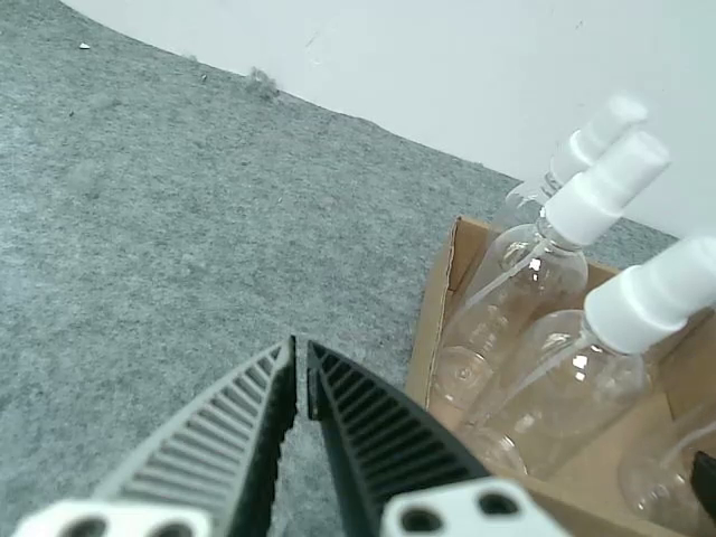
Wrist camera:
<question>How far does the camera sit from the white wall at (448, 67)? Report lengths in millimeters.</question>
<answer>I'd say 480 millimeters.</answer>
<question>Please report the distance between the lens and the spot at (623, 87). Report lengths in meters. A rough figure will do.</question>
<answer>Somewhere near 0.45 meters.</answer>
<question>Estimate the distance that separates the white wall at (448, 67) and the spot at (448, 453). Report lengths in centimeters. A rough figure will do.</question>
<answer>Approximately 46 centimeters.</answer>
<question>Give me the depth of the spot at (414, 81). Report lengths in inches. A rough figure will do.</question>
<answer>Maybe 20 inches.</answer>
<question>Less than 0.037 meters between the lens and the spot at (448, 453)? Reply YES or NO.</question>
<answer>NO.</answer>
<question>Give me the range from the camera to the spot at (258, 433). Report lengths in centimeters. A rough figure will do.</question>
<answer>Roughly 10 centimeters from the viewpoint.</answer>
